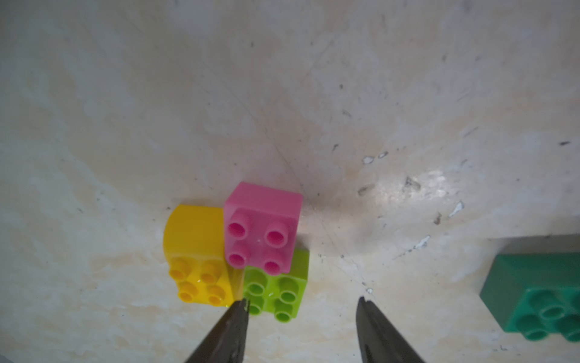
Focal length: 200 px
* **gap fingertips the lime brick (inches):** 0.6
